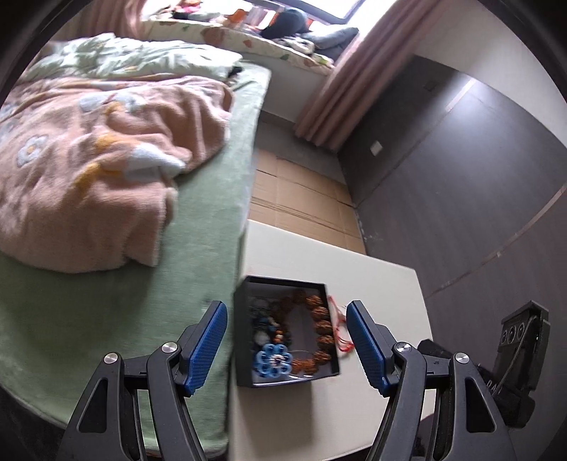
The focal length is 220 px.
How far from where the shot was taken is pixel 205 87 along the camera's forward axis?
1.403 ft

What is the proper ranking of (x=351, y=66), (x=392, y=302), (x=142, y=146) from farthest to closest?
1. (x=351, y=66)
2. (x=392, y=302)
3. (x=142, y=146)

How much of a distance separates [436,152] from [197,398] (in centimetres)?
124.2

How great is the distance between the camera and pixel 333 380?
0.845 ft

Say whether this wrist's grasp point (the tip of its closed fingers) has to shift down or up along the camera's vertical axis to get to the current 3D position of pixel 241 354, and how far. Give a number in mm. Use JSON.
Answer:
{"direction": "down", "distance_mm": 75}

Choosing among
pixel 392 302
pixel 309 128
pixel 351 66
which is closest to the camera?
pixel 392 302

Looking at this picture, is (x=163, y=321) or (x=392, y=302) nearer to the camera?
(x=163, y=321)

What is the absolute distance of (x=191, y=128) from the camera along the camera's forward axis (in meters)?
0.33

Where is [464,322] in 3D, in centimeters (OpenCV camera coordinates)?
(65.2, 27.6, 55.7)

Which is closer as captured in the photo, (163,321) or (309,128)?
(163,321)

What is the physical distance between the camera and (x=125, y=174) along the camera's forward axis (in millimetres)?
194

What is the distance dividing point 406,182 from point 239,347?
114.1 centimetres

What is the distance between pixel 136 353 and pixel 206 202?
241mm

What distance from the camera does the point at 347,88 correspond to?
118.8 cm

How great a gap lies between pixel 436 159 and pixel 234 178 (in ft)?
3.25

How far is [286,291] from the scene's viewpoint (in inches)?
10.01

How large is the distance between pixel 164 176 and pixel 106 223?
0.12 metres

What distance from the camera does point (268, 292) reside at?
24.6 centimetres

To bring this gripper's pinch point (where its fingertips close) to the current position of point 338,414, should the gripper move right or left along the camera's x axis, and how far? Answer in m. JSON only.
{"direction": "right", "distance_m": 0.074}

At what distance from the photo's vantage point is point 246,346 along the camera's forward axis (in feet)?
0.63

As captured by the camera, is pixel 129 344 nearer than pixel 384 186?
Yes

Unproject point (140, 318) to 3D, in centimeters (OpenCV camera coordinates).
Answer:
(-16.2, 8.1, 19.6)

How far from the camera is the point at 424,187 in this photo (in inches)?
34.71

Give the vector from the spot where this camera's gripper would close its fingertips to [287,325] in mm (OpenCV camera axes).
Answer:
(4, 58, 113)

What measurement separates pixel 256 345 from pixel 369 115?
1.80 metres

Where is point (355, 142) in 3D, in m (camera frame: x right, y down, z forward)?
(0.563, -0.829, 1.539)

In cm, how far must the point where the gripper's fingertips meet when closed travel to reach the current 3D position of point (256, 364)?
12.6
